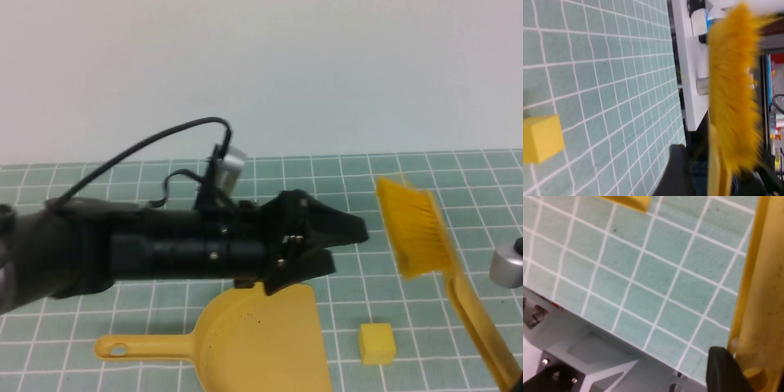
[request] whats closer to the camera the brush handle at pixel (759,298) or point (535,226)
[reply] brush handle at pixel (759,298)
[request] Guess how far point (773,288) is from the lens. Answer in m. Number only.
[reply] 0.096
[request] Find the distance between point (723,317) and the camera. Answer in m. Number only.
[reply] 0.280
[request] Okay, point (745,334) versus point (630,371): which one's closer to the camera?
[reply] point (745,334)
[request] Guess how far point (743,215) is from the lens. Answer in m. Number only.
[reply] 0.249
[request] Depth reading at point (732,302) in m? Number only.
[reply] 0.273
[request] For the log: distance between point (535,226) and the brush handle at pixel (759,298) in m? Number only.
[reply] 0.307
